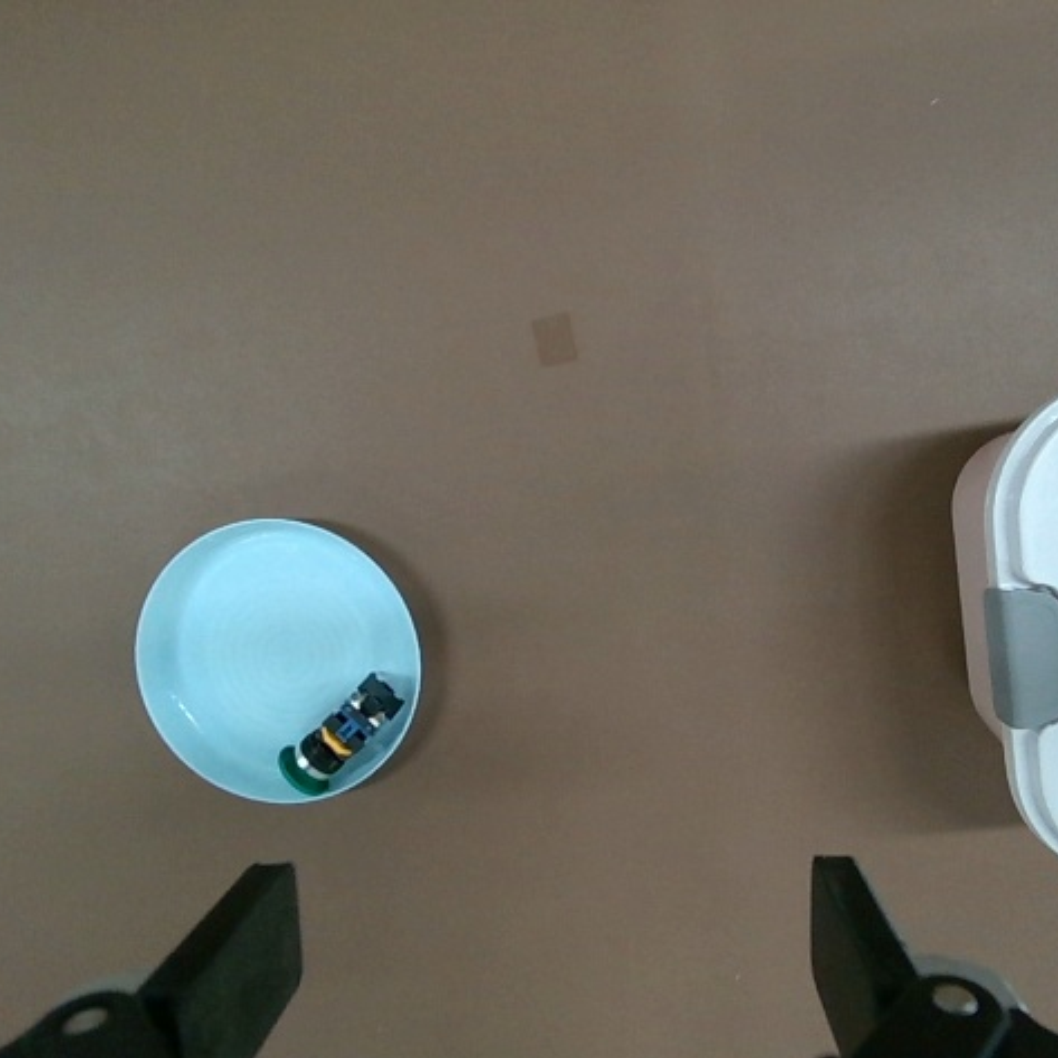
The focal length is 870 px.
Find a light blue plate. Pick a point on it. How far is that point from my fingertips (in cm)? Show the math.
Where the fingertips would meet: at (560, 874), depth ~ 16.4 cm
Light blue plate: at (267, 620), depth ~ 56.4 cm
Forward = object depth - fingertip depth = 56.4 - 16.4 = 40.0 cm
Right of the fingertips ~ -21.6 cm
Down from the fingertips ~ -1.4 cm
Total distance = sqrt(forward**2 + right**2 + down**2) = sqrt(40.0**2 + (-21.6)**2 + (-1.4)**2) = 45.5 cm
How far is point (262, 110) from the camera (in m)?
0.53
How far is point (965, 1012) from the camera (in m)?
0.10
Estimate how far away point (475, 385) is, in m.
0.54
